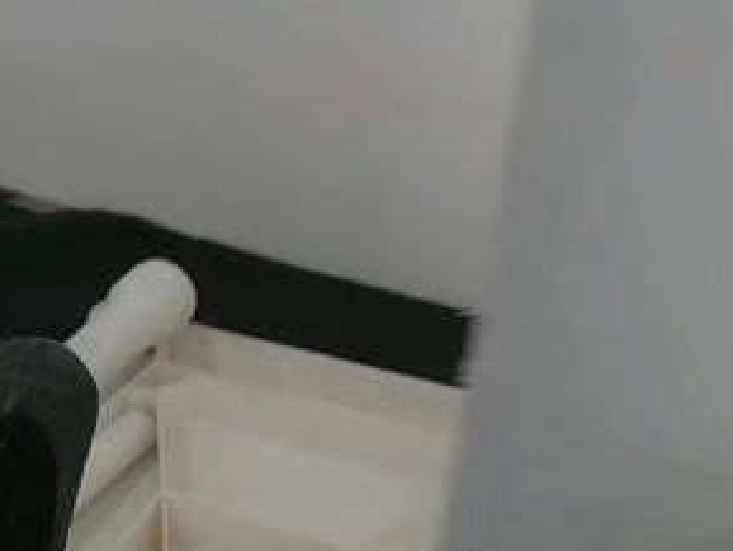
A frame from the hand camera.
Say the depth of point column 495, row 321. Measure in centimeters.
8 centimeters
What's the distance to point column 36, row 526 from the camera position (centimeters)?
8 centimeters
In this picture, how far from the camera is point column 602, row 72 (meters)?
0.07 meters
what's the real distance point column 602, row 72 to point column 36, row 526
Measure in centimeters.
6 centimeters
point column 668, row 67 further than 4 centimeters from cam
yes
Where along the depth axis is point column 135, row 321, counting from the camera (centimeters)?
63 centimeters
